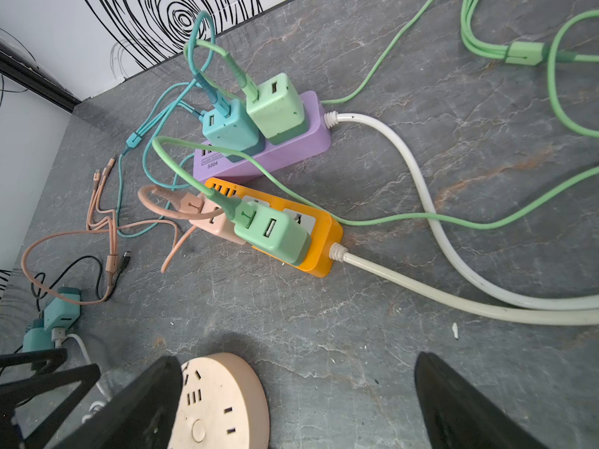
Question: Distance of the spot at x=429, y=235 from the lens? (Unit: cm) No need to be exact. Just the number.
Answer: 19

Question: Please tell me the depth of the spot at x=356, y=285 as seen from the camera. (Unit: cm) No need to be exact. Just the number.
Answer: 21

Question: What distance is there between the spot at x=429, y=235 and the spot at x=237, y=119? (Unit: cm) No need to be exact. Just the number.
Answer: 18

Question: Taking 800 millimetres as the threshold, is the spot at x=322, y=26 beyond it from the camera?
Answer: No.

